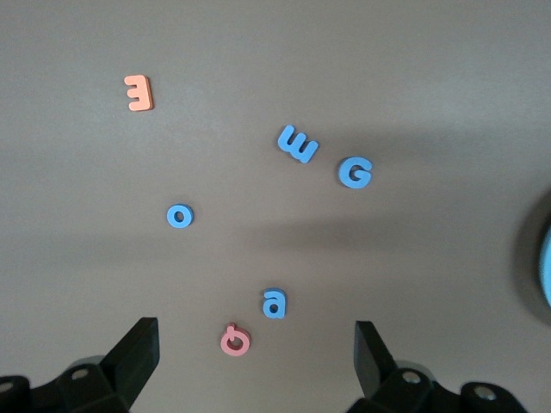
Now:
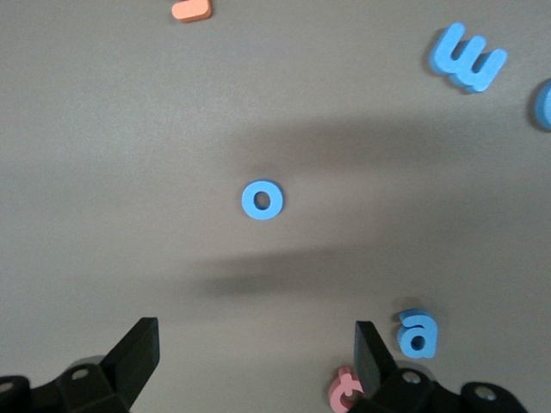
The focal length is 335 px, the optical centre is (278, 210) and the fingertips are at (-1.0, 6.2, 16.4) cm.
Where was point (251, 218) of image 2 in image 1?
[171, 226]
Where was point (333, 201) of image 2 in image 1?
[222, 221]
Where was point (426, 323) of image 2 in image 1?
[278, 296]
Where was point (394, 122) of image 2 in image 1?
[259, 176]
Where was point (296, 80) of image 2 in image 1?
[202, 147]
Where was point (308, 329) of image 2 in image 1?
[208, 297]
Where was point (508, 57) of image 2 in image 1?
[318, 145]
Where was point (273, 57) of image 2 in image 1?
[188, 133]
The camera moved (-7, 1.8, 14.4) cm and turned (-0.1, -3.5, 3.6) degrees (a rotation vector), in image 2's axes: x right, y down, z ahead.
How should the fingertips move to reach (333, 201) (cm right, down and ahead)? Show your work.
Match in image 1: (222, 221)
Lens distortion: small
Corrected for the turn = (222, 221) rotated by (0.1, 3.5, -3.6) degrees = (244, 223)
Disparity in x = 244 - 333 = -89 px
Pixels from centre = 244 - 278 = -34 px
Depth = (focal length * move right - pixels from centre * move ahead) / disparity = (335 * (-7) - (-34) * 14.4) / (-89) = (-2345 - (-489.6)) / (-89) = -1855.4 / (-89) = 20.8 cm
Right of the camera = (x - centre x) * depth / focal length = (333 - 278) * 20.8 / 335 = 3.4 cm
Down from the camera = (y - centre y) * depth / focal length = (201 - 210) * 20.8 / 335 = -0.6 cm
From the fingertips = (right, down, depth) - fingertips = (3.4, -0.6, 20.8) - (-1.0, 6.2, 16.4) = (4.4, -6.8, 4.4) cm
Between the fingers? no
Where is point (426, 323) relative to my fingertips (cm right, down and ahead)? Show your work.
Match in image 1: (278, 296)
Lens distortion: small
Corrected for the turn = (278, 296) rotated by (0.1, 3.5, -3.6) degrees = (304, 295)
Disparity in x = 304 - 426 = -122 px
Pixels from centre = 304 - 278 = 26 px
Depth = (focal length * move right - pixels from centre * move ahead) / disparity = (335 * (-7) - 26 * 14.4) / (-122) = (-2345 - 374.4) / (-122) = -2719.4 / (-122) = 22.3 cm
Right of the camera = (x - centre x) * depth / focal length = (426 - 278) * 22.3 / 335 = 9.9 cm
Down from the camera = (y - centre y) * depth / focal length = (323 - 210) * 22.3 / 335 = 7.5 cm
From the fingertips = (right, down, depth) - fingertips = (9.9, 7.5, 22.3) - (-1.0, 6.2, 16.4) = (10.9, 1.3, 5.9) cm
Between the fingers? no
